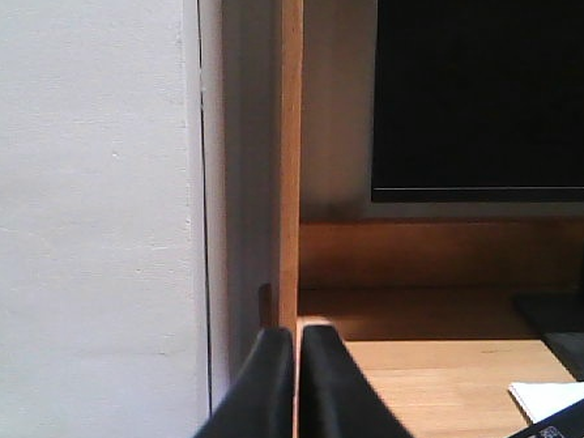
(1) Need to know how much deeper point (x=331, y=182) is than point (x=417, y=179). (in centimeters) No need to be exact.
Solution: approximately 17cm
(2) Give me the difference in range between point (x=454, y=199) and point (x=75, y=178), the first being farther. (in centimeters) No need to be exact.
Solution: approximately 12cm
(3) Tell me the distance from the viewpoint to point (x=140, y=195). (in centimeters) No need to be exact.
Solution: approximately 47cm
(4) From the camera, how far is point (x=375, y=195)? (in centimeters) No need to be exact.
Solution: approximately 57cm
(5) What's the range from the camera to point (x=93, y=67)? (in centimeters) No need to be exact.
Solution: approximately 44cm
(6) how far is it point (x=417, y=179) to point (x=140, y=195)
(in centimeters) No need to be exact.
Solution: approximately 24cm
